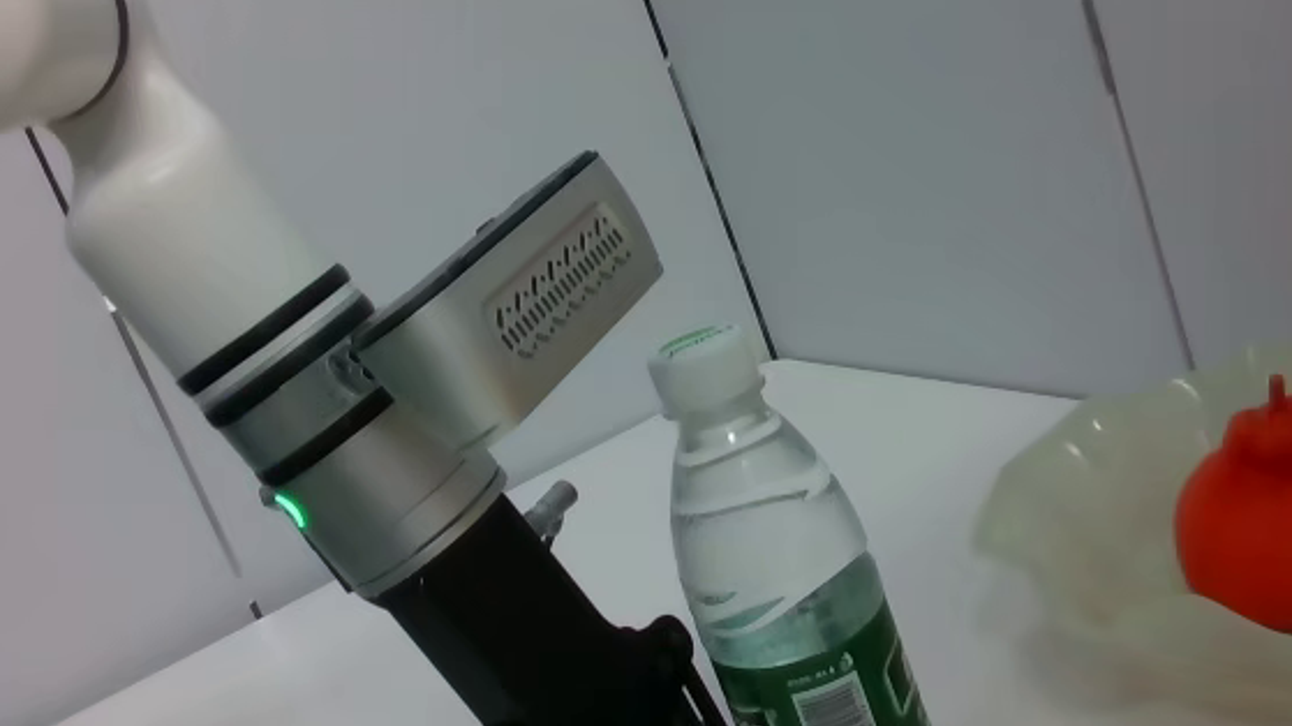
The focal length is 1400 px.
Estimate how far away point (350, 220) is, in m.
0.908
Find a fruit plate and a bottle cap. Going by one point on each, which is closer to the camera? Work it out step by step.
Fruit plate: at (1078, 514), depth ≈ 55.2 cm
Bottle cap: at (703, 366), depth ≈ 41.6 cm
Compare the depths: 41.6 < 55.2
Closer: bottle cap
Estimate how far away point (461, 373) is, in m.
0.365
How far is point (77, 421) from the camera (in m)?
0.851
